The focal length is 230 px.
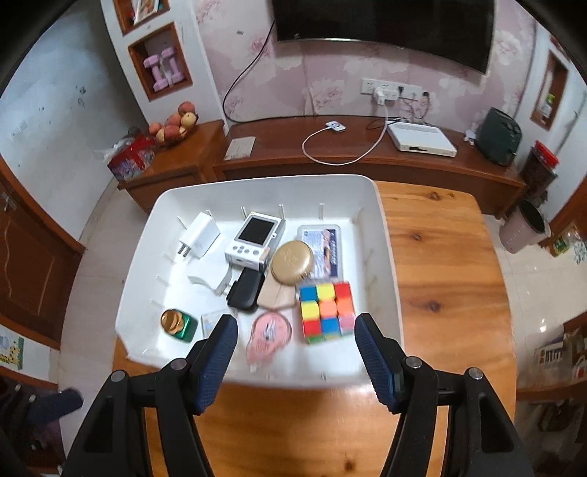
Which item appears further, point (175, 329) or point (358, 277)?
point (358, 277)

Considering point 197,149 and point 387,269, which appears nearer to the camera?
point 387,269

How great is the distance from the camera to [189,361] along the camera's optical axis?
73 millimetres

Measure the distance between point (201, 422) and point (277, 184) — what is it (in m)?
0.328

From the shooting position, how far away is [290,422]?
0.704 ft

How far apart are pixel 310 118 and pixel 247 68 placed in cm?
43.3

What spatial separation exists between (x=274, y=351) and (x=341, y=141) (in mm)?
937

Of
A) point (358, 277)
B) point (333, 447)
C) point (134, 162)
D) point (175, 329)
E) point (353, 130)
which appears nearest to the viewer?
point (333, 447)

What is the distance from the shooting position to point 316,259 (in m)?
0.273

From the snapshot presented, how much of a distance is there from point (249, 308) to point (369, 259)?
0.161 m

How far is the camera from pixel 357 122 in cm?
97.8

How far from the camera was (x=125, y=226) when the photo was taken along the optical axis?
4.307 ft

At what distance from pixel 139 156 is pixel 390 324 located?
3.488 feet

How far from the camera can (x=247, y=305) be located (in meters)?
0.263

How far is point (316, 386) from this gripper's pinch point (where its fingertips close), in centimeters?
7.7

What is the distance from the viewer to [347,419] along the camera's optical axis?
211 millimetres

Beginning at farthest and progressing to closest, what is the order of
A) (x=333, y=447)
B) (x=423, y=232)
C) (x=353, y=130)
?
(x=353, y=130) > (x=423, y=232) > (x=333, y=447)

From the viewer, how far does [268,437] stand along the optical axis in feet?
0.677

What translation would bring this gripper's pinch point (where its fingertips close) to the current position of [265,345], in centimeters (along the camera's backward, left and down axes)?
(-11.5, 3.7, 6.1)

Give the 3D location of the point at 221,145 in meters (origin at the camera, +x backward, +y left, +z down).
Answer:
(-0.950, 0.363, -0.554)

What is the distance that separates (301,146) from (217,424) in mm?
981

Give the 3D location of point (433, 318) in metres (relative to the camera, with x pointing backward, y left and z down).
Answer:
(-0.256, -0.183, 0.078)

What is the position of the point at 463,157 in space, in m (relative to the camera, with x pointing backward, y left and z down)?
(-0.828, -0.848, -0.521)

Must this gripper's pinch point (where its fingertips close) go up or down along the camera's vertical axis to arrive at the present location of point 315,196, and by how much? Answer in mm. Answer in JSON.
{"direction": "up", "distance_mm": 123}

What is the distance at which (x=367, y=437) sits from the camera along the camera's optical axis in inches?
7.72

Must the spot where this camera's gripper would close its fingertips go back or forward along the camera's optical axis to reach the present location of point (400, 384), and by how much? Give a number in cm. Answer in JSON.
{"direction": "back", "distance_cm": 6.4}
